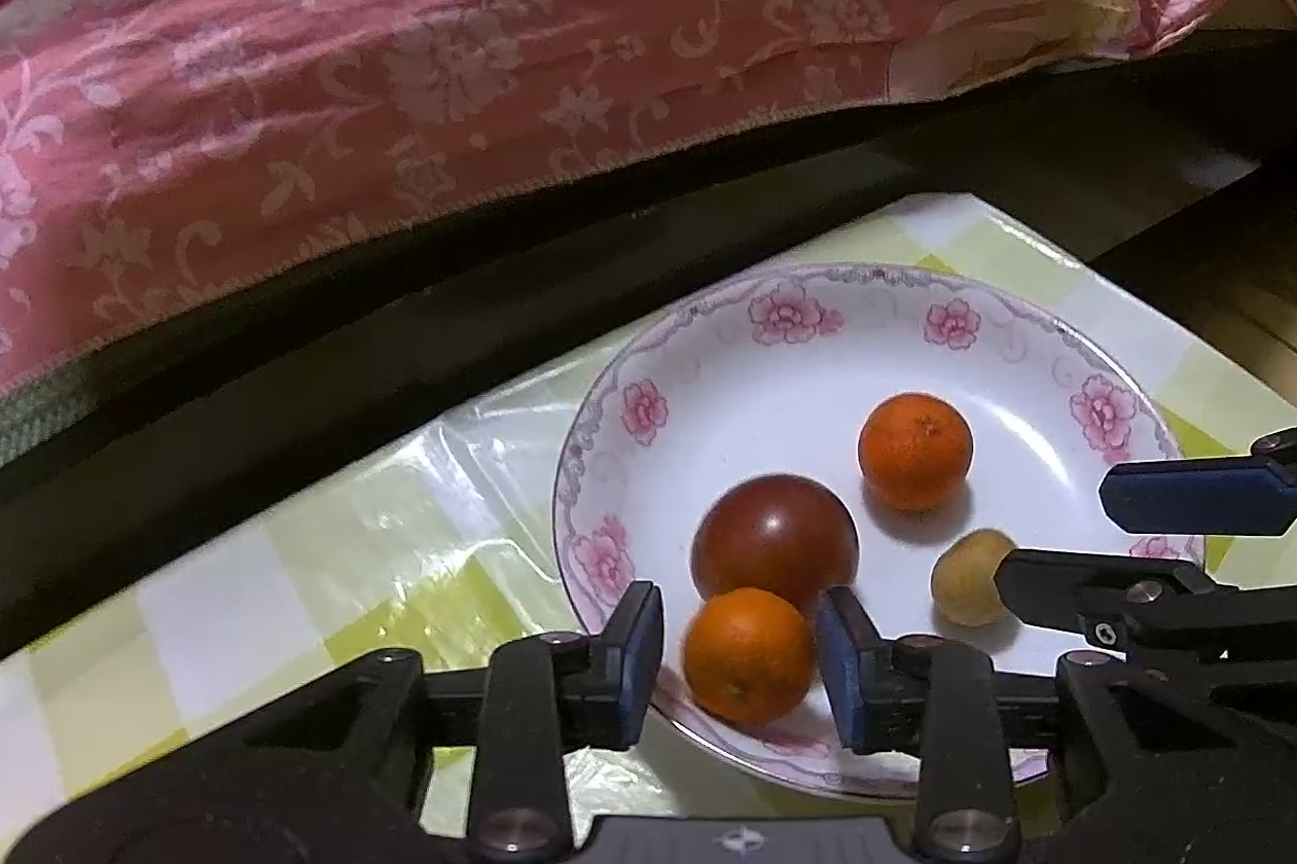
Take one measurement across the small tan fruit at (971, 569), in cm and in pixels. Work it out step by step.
Real size ≈ 2.6 cm
Opposite edges: (964, 627), (976, 530)
Apparent size = √((976 - 964)² + (627 - 530)²) = 98 px
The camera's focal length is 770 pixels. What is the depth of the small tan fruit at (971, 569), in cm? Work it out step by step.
Distance = focal length · real size / apparent size = 770 · 2.6 / 98 = 20.4 cm
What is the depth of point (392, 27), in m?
0.190
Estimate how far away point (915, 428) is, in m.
0.211
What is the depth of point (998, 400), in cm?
24.8
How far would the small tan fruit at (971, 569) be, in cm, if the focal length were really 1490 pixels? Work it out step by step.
Distance = focal length · real size / apparent size = 1490 · 2.6 / 98 = 39.5 cm
